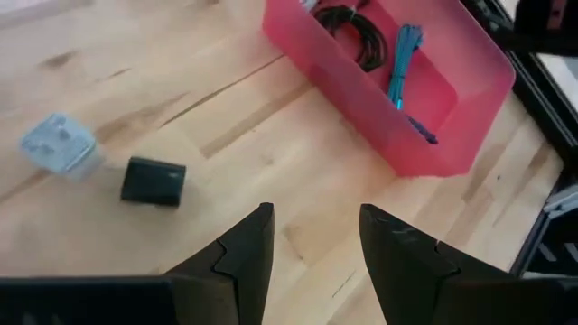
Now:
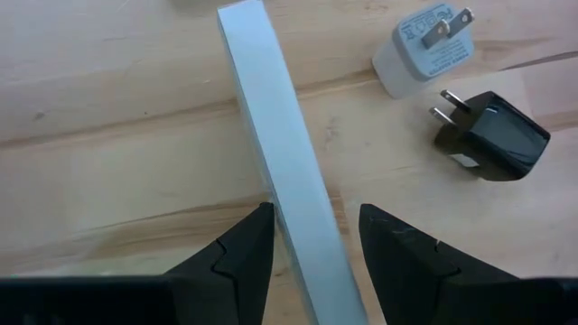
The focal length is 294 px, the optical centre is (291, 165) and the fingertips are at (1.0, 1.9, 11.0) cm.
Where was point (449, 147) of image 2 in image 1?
[128, 201]
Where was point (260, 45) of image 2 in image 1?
out of view
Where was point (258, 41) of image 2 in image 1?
out of view
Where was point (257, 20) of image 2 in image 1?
out of view
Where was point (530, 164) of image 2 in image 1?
[176, 195]
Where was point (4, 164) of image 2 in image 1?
out of view
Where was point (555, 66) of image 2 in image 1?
[199, 110]
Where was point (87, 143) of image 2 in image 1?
out of view
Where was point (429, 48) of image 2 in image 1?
[54, 150]
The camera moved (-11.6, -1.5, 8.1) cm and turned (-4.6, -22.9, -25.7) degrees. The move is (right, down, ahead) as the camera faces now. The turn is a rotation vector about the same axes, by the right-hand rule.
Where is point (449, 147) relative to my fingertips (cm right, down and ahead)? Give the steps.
In image 1: (128, 201)
Lens distortion: small
Without the rotation = (128, 201) rotated by (4.6, 22.9, 25.7) degrees = (262, 134)
Parallax in x = 262 - 449 = -187 px
Pixels from centre = 262 - 291 = -29 px
Depth = (focal length * move right - pixels from centre * move ahead) / parallax = (294 * (-11.6) - (-29) * 8.1) / (-187) = (-3410.4 - (-234.9)) / (-187) = -3175.5 / (-187) = 17.0 cm
Right of the camera = (x - centre x) * depth / focal length = (449 - 291) * 17.0 / 294 = 9.1 cm
Down from the camera = (y - centre y) * depth / focal length = (147 - 165) * 17.0 / 294 = -1.0 cm
From the fingertips = (right, down, depth) - fingertips = (9.1, -1.0, 17.0) - (1.0, 1.9, 11.0) = (8.1, -2.9, 6.0) cm
Between the fingers? no
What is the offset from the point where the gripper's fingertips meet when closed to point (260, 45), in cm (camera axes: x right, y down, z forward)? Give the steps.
In image 1: out of view, so can't triangulate
Depth ~ 9.0 cm
Right of the camera = (x - centre x) * depth / focal length = (260 - 291) * 9.0 / 294 = -0.9 cm
Down from the camera = (y - centre y) * depth / focal length = (45 - 165) * 9.0 / 294 = -3.7 cm
From the fingertips = (right, down, depth) - fingertips = (-0.9, -3.7, 9.0) - (1.0, 1.9, 11.0) = (-1.9, -5.6, -2.0) cm
Between the fingers? no
